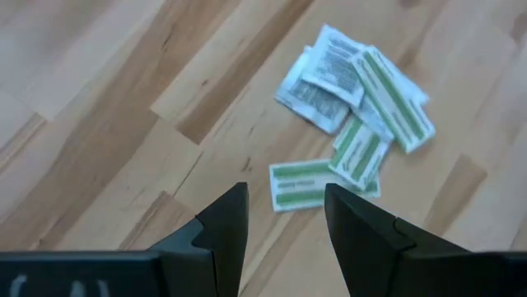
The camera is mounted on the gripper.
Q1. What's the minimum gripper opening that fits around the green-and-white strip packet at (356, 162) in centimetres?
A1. roughly 3.8 cm

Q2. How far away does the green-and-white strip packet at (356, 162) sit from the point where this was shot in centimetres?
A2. roughly 21.1 cm

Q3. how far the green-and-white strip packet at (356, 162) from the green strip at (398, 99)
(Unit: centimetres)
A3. roughly 6.4 cm

